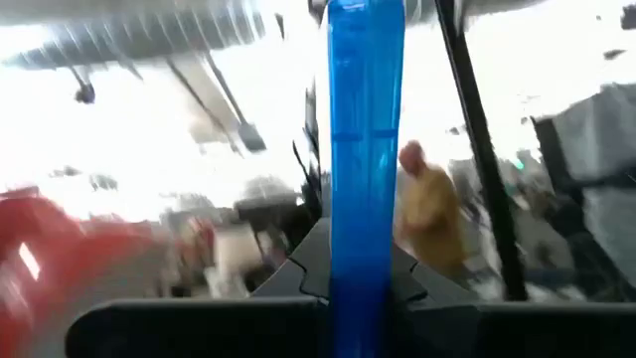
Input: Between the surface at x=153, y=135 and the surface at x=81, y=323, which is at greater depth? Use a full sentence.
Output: When the surface at x=153, y=135 and the surface at x=81, y=323 are compared by camera distance, the farther is the surface at x=153, y=135.
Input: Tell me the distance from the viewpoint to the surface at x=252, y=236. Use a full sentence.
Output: The image puts the surface at x=252, y=236 at a depth of 6.7 ft.
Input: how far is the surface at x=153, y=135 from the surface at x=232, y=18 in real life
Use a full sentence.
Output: The 3D distance between the surface at x=232, y=18 and the surface at x=153, y=135 comes to 4.5 ft.
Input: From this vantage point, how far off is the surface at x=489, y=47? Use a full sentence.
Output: The range from the camera to the surface at x=489, y=47 is 7.9 ft.
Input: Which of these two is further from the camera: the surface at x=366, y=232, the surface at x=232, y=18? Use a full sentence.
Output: Depth comparison of the surface at x=366, y=232 and the surface at x=232, y=18: the farther is the surface at x=232, y=18.
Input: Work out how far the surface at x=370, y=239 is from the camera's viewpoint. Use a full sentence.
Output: In this image, the depth of the surface at x=370, y=239 is roughly 0.2 ft.
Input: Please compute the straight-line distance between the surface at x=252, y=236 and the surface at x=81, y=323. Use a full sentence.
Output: A straight line from the surface at x=252, y=236 to the surface at x=81, y=323 would be 6.8 ft long.
